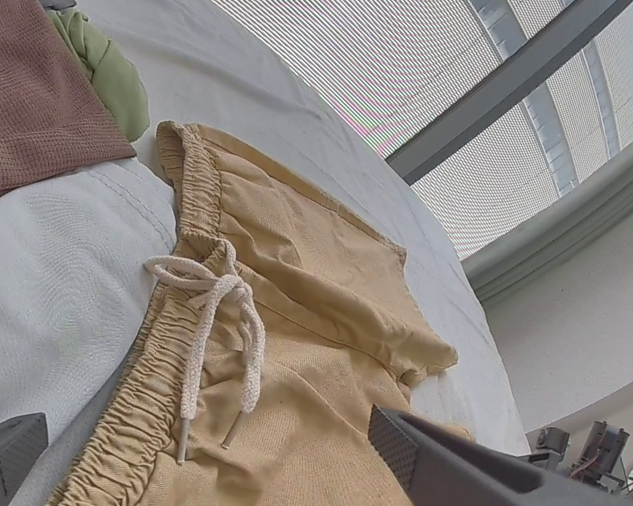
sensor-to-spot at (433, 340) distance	44.5 cm
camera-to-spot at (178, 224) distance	20.5 cm
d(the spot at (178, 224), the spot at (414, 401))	34.9 cm
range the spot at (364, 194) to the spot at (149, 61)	49.4 cm
